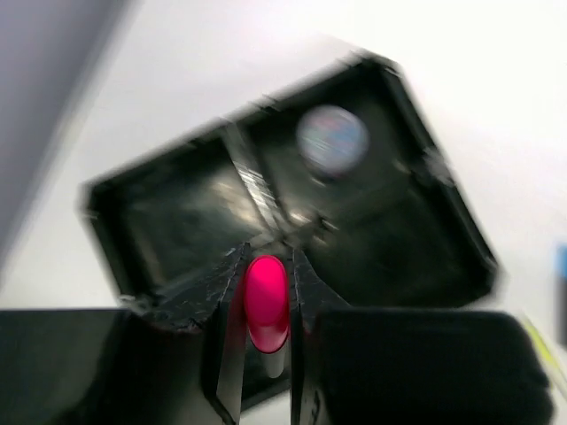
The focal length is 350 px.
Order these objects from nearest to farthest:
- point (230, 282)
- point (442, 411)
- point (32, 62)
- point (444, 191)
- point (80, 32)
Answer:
point (442, 411)
point (230, 282)
point (444, 191)
point (32, 62)
point (80, 32)

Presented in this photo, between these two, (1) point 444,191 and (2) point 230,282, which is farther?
(1) point 444,191

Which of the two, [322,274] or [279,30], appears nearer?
[322,274]

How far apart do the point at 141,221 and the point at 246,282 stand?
314 millimetres

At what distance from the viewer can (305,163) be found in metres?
0.383

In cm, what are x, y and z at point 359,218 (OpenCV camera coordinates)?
(6.5, 0.2, 30.0)

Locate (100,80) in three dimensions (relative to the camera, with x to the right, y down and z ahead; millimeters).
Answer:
(-215, -160, 406)

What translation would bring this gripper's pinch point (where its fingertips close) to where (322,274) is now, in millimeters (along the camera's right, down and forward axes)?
(47, 47, 223)

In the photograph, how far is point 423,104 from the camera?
383mm

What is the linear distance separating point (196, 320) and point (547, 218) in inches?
16.59

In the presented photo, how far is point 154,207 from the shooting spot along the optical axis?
0.384m

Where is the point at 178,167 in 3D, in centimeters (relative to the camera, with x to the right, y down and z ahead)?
(-10.2, -4.7, 33.8)

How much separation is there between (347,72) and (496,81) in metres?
0.193

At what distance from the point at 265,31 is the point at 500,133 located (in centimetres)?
28.7

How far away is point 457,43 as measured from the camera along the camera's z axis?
1.268 ft

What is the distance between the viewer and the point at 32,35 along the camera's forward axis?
0.347 m

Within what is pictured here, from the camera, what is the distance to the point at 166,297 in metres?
0.300

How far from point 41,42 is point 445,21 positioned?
17.22 inches

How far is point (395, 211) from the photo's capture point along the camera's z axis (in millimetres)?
374

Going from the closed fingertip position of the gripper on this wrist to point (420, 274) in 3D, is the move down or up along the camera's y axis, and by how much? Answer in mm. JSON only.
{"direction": "down", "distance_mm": 46}

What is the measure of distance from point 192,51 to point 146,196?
17.6 cm

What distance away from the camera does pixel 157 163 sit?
311 millimetres

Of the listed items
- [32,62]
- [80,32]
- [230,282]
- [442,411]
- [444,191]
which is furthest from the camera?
[80,32]

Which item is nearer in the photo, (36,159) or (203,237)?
(203,237)

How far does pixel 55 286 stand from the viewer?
38.8 centimetres

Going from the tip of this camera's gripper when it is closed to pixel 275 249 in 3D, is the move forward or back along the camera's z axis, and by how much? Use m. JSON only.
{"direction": "forward", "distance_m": 0.150}

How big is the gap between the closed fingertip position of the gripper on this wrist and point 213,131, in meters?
0.193
